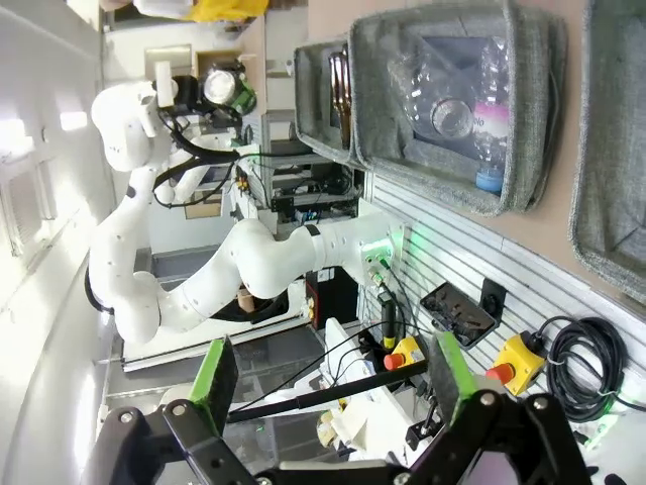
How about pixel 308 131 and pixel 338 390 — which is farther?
pixel 308 131

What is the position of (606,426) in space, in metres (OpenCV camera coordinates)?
(0.402, 0.250, 0.357)

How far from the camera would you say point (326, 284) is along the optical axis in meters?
2.300

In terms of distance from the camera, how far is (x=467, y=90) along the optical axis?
1.334 feet

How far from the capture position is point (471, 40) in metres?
0.370

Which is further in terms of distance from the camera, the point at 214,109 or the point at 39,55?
the point at 39,55

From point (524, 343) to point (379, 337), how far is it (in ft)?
1.870

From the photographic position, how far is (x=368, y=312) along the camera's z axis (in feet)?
3.598

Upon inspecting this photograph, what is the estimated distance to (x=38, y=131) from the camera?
263.8cm

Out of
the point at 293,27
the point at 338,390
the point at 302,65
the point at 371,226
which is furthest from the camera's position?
the point at 293,27

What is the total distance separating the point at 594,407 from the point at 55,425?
3.250 meters

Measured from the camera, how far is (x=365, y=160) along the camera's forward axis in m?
0.538

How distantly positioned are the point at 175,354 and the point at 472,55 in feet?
11.396

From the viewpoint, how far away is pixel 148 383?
3041 millimetres

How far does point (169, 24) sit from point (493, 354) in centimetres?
554.9

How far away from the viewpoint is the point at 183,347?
327.7cm

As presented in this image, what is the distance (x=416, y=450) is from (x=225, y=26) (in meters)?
5.509

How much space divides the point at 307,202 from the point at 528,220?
6.821 feet

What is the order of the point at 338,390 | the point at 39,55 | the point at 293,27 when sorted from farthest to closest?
the point at 39,55 > the point at 293,27 > the point at 338,390

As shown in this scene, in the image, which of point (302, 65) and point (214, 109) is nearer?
point (214, 109)

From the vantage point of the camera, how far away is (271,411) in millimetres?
538

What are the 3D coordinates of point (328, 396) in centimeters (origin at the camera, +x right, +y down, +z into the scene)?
(0.8, 24.2, 57.2)

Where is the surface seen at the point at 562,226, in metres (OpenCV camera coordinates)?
(0.254, -0.025, 0.329)
